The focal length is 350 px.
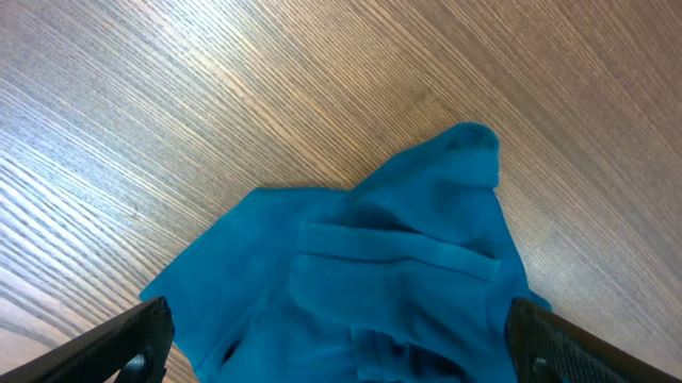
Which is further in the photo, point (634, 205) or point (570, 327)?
point (634, 205)

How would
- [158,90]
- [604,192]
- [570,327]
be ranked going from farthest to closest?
[604,192] → [158,90] → [570,327]

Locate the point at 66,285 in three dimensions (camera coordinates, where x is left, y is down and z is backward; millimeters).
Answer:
(198, 67, -246)

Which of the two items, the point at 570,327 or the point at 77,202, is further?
the point at 77,202

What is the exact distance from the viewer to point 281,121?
0.776 feet

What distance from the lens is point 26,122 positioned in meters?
0.216

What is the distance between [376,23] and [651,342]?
398mm

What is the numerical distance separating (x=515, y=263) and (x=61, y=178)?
0.338m

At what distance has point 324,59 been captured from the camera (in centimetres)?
23.0

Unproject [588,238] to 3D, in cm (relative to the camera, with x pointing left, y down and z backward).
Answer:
(-21.3, 4.0, -29.6)

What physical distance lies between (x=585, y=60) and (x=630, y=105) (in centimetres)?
5.7

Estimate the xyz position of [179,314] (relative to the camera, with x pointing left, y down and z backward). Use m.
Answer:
(0.108, 0.081, -0.229)

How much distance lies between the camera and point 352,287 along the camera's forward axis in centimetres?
23.6

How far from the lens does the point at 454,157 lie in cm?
23.5

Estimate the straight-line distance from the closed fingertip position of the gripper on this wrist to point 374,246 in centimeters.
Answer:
14.1

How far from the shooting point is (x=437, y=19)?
23.3 cm

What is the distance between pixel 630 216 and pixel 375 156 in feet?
0.768

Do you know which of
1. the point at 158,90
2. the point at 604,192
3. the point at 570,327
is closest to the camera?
the point at 570,327

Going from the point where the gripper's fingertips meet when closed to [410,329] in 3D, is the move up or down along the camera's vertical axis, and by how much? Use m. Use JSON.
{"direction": "down", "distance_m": 0.062}

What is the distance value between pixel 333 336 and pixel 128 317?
0.597 ft

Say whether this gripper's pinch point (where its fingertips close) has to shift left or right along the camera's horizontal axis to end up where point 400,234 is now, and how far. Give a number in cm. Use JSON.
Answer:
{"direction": "right", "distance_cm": 4.0}

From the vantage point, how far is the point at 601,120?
0.269 m

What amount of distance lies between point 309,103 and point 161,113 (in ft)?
0.318

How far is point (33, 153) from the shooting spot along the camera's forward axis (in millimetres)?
221

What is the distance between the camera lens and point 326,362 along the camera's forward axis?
242 mm

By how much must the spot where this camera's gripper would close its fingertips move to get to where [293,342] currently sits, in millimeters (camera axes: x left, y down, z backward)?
(32, 68, -140)
